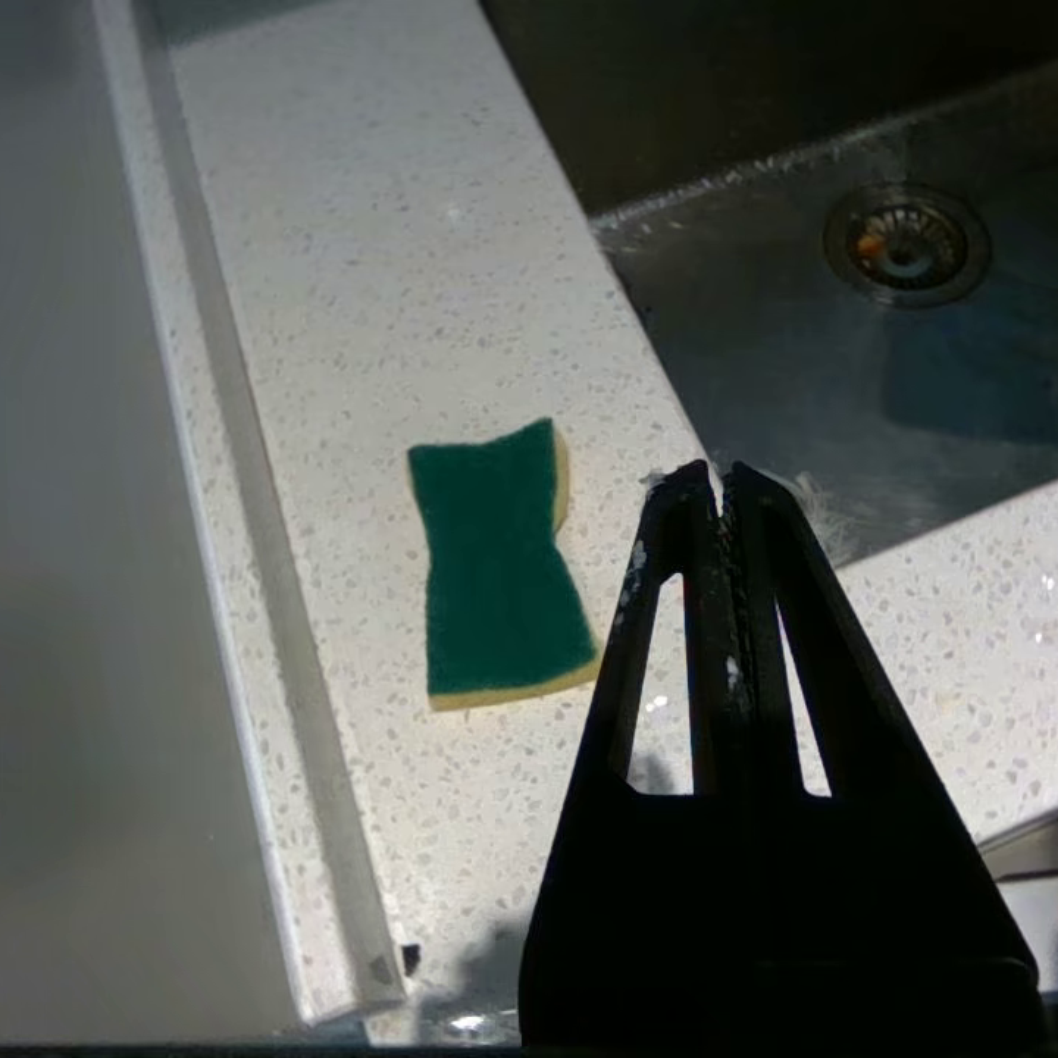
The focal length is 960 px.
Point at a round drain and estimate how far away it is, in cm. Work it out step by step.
Location: (907, 240)
Edges: (825, 246), (989, 246)
Size in pixels = 989 - 825 = 164 px
True size ≈ 11.9 cm
Depth = focal length * true size / size in pixels = 960 * 11.9 / 164 = 69.7 cm
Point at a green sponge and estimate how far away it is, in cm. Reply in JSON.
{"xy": [509, 634], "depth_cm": 31.6}
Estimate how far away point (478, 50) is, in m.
0.459
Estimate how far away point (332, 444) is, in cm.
36.8
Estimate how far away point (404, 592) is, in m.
0.340
